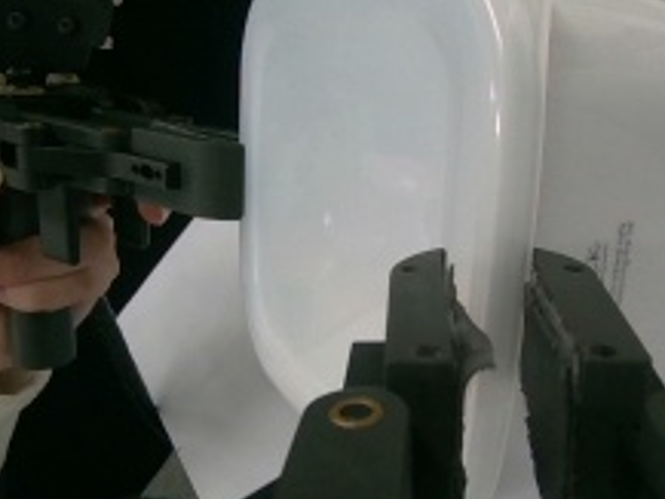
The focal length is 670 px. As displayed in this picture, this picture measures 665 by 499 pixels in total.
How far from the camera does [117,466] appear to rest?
4.380ft

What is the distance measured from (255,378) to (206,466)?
0.175 ft

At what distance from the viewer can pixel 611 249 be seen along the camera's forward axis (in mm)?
132

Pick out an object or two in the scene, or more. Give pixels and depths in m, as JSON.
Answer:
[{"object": "container", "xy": [396, 163], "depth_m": 0.142}]

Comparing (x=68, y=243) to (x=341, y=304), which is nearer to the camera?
(x=341, y=304)

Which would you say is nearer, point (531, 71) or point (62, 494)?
point (531, 71)

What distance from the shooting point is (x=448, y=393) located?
0.241 ft

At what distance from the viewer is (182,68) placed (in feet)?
3.82

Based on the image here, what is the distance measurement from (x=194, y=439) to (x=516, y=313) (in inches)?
12.94

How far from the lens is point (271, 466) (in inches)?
13.00

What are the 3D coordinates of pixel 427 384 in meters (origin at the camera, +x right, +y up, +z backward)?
(0.011, -0.015, -0.074)

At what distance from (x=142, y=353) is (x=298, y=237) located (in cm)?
34.2

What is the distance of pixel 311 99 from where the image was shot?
178 millimetres

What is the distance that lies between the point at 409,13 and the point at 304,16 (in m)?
0.06

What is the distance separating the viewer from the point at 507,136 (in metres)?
0.09

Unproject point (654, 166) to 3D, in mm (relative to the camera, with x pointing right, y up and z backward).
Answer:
(66, 17, -130)

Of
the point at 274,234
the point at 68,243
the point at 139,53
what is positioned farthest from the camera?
the point at 139,53

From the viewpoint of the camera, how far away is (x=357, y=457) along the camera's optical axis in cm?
6.1
